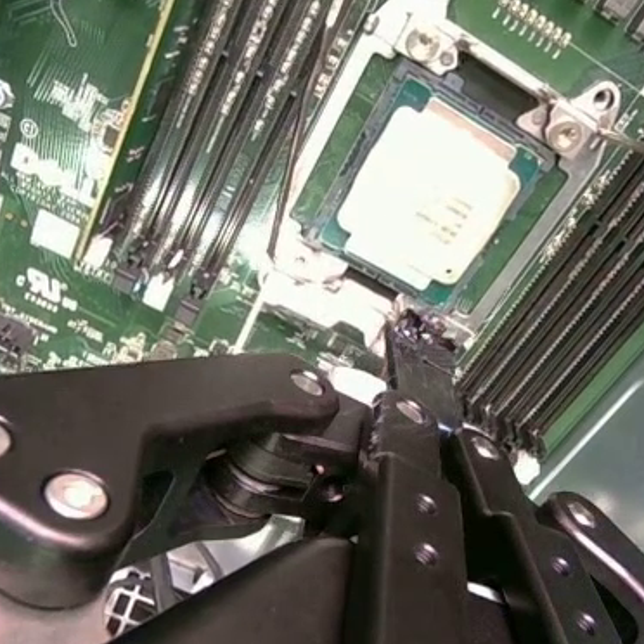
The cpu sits 195 mm from the camera.
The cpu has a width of 43 mm.
